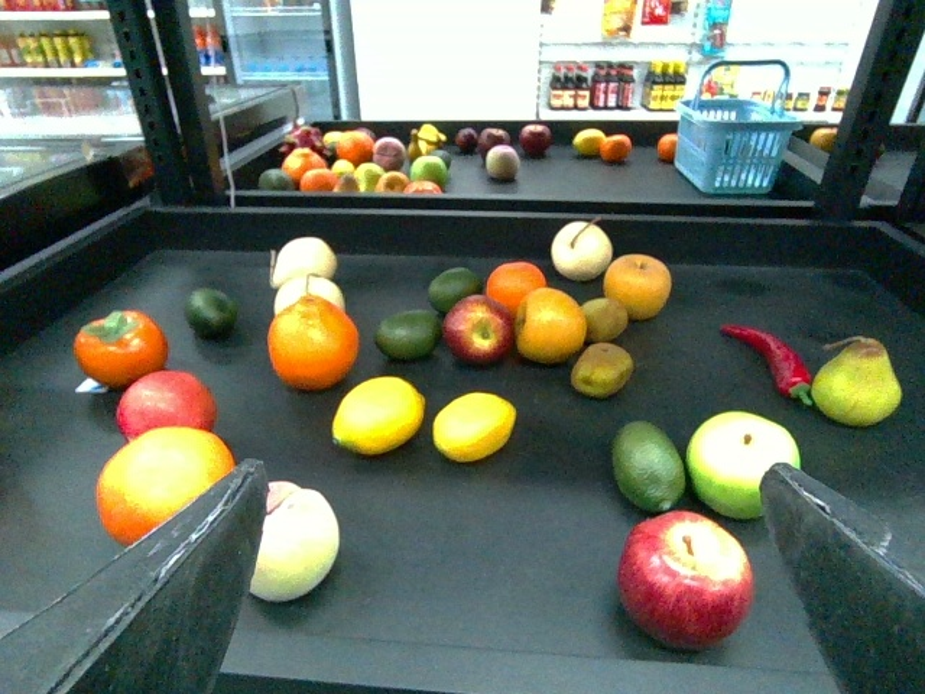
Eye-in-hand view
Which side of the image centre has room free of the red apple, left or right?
left
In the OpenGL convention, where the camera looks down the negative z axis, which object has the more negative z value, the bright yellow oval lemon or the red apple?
the bright yellow oval lemon
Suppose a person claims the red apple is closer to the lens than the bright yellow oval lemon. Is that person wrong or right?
right
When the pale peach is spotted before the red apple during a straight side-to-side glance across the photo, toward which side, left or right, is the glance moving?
right
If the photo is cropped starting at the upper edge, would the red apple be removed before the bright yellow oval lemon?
no
